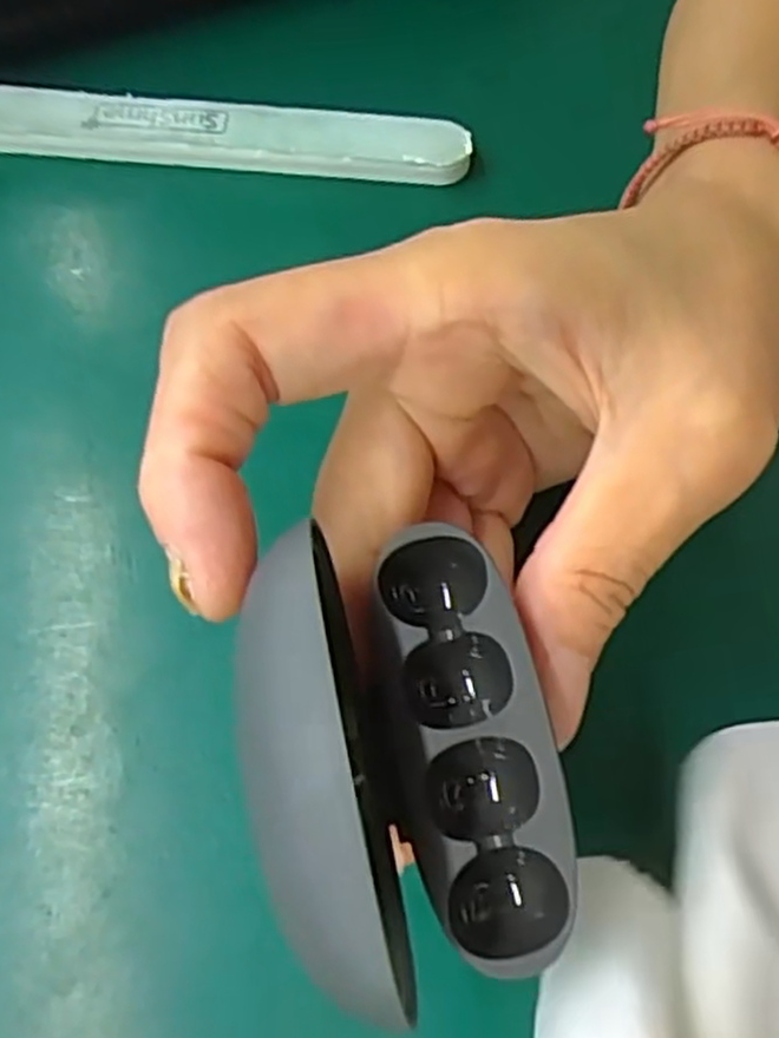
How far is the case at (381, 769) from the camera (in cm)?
12.8
